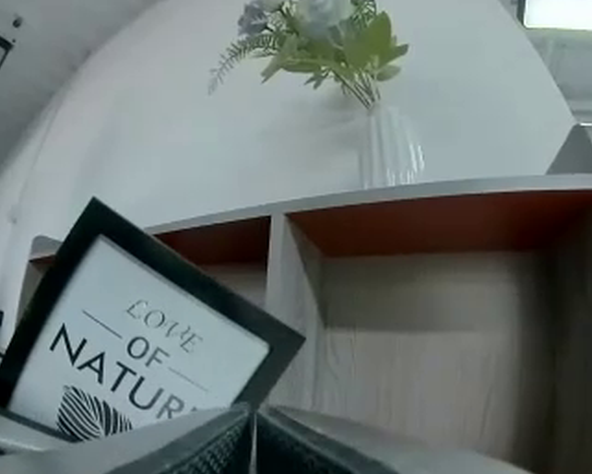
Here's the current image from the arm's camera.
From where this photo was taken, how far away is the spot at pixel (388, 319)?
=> around 29.3 cm
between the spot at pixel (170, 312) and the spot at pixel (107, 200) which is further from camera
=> the spot at pixel (107, 200)
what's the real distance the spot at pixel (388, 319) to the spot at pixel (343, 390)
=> around 9.1 cm
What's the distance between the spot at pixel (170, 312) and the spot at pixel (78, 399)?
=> around 8.4 cm
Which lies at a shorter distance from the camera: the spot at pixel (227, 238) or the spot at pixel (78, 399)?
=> the spot at pixel (78, 399)
